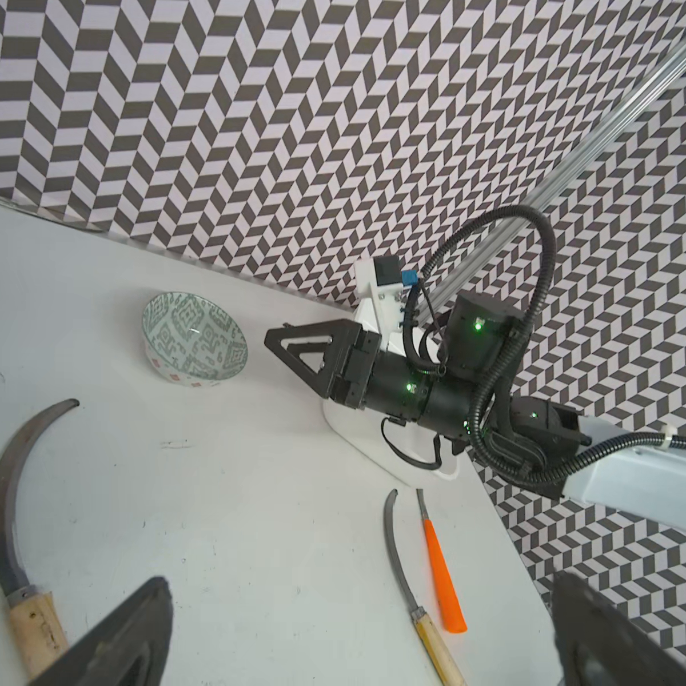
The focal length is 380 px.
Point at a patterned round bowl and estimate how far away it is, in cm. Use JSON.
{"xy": [194, 339], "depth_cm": 48.7}
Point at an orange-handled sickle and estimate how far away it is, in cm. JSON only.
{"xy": [453, 620], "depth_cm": 50.4}
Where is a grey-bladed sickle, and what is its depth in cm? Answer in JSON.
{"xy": [15, 584], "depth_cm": 26.8}
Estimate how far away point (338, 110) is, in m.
0.540
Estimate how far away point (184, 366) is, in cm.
47.4
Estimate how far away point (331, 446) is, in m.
0.570
